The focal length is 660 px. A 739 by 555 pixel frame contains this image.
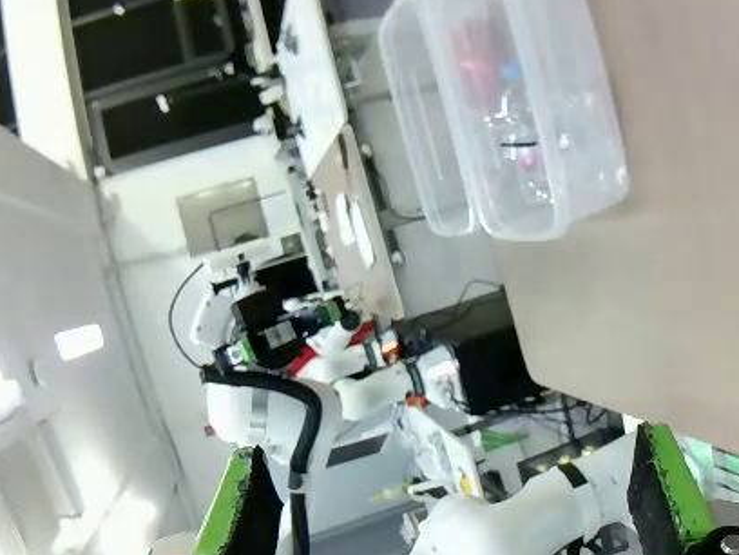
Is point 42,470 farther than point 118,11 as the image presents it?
No

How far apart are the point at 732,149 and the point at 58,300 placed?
4.530 m

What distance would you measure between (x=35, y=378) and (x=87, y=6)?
319.6 cm

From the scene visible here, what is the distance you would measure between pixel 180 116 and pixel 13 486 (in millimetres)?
3412

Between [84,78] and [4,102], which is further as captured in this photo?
[84,78]

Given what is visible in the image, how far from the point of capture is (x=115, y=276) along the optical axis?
5395 mm

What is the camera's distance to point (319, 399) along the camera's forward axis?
79.1 cm

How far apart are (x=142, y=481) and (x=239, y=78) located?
3325mm

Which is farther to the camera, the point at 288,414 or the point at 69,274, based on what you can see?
the point at 69,274

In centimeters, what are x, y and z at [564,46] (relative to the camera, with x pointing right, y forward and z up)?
(18.8, 60.4, 23.0)

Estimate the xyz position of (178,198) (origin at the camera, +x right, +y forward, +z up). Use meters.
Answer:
(-1.640, 5.461, 0.673)

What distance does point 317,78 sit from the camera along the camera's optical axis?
2.279 meters

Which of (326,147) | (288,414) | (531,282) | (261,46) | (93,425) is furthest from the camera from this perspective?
(261,46)

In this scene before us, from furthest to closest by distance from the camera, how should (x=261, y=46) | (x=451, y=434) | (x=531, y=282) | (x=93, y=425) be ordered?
(x=261, y=46), (x=93, y=425), (x=451, y=434), (x=531, y=282)

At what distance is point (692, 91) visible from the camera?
494 millimetres

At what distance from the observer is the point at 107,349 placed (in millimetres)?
4857

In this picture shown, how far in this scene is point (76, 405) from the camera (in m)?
4.038

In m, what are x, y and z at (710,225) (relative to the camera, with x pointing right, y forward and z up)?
(0.297, 0.521, 0.047)

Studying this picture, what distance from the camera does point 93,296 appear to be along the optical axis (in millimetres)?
4899

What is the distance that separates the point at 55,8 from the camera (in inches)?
180.33

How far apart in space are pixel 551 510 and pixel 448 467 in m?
1.414

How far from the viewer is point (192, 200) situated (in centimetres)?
550.0

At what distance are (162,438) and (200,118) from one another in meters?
2.745
